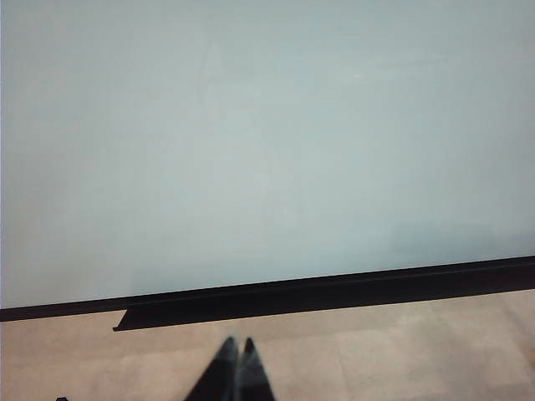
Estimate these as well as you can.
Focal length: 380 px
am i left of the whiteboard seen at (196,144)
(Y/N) N
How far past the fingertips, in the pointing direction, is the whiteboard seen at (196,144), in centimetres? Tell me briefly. Estimated 39.4 centimeters.
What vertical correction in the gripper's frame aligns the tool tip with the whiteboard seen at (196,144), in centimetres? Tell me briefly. It's 9.1 centimeters down.
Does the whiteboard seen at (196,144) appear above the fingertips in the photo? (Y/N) Y.
